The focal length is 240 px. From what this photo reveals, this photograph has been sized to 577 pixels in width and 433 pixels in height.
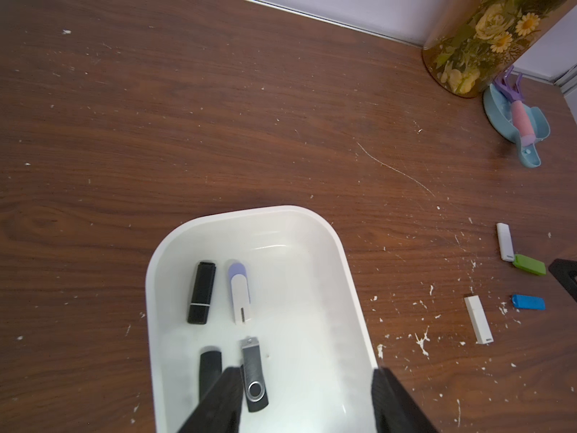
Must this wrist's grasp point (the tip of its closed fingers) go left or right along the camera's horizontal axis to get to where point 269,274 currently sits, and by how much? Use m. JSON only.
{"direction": "left", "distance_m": 0.028}

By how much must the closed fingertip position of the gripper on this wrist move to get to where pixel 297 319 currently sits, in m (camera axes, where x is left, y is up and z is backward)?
(-0.003, -0.050, -0.166)

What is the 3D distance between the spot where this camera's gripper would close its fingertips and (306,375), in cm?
17.7

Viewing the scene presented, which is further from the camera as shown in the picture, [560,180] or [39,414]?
[560,180]

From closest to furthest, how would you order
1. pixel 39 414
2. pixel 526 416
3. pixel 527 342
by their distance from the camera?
1. pixel 39 414
2. pixel 526 416
3. pixel 527 342

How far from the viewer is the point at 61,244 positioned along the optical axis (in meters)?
0.25

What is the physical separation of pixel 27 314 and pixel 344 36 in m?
0.56

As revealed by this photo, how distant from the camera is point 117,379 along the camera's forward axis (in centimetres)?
21.7

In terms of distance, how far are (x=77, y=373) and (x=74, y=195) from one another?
6.23 inches

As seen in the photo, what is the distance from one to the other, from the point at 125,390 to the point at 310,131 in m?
0.34

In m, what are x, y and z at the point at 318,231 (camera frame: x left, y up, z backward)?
(-0.032, -0.015, -0.242)

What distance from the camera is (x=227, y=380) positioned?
0.271ft

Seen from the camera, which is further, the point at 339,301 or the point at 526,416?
the point at 526,416

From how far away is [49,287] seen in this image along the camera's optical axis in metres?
0.23

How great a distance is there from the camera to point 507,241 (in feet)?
1.15

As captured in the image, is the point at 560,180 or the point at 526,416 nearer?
the point at 526,416

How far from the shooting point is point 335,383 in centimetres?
24.0

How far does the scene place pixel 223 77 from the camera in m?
0.36

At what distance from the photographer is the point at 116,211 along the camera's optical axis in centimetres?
26.9

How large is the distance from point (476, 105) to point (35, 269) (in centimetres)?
69.6

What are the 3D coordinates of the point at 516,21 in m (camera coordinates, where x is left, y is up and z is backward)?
(-0.339, 0.271, -0.347)

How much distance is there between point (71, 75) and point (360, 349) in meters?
0.43

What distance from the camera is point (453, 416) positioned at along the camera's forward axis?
0.25 m

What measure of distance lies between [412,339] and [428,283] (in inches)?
2.89

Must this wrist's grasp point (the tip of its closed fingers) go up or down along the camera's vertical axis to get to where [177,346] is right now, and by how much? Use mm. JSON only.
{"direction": "down", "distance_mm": 59}

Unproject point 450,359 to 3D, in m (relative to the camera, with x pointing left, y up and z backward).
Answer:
(-0.201, -0.166, -0.275)

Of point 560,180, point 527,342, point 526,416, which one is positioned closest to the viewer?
point 526,416
